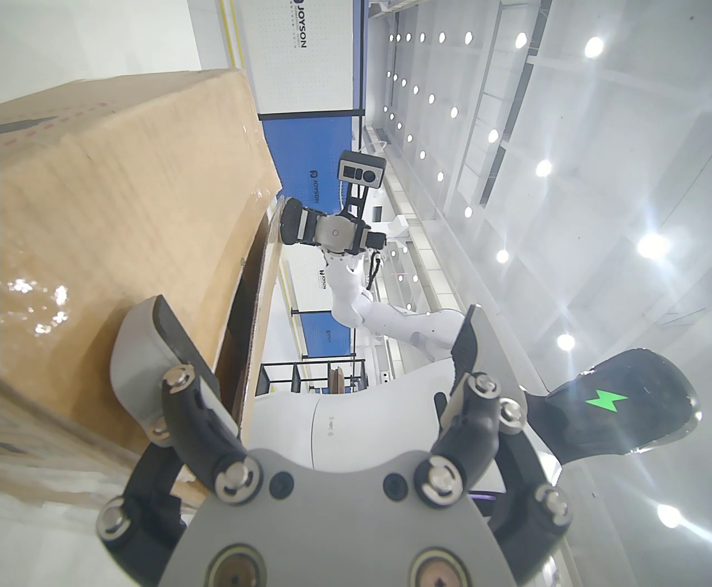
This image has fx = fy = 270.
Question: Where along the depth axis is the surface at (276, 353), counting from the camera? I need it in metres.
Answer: 3.50

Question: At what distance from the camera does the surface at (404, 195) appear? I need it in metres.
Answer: 6.76

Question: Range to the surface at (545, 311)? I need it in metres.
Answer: 4.24

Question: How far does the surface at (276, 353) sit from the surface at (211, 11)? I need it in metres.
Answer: 3.36

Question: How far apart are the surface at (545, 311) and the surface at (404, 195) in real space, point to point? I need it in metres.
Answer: 4.17

